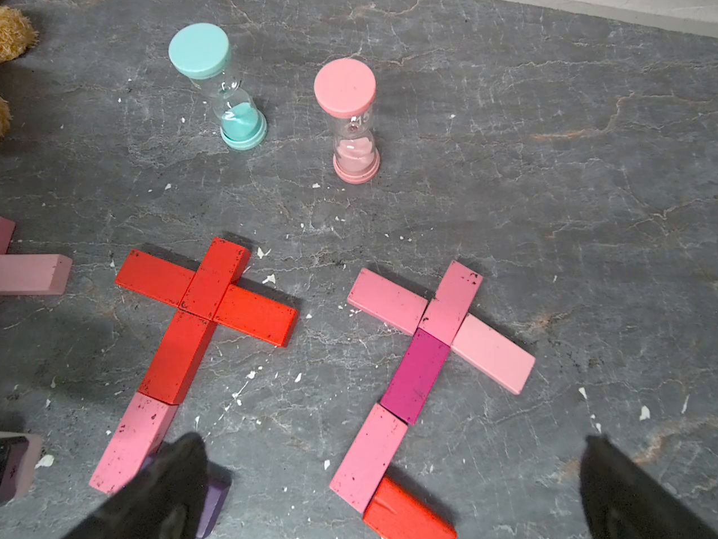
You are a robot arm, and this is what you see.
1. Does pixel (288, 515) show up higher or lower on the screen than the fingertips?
Lower.
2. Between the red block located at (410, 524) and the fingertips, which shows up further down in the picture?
The red block located at (410, 524).
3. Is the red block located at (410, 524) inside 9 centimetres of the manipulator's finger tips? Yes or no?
No.
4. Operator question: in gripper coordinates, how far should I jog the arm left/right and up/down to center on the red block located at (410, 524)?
0.6 centimetres right, then 18.8 centimetres down.
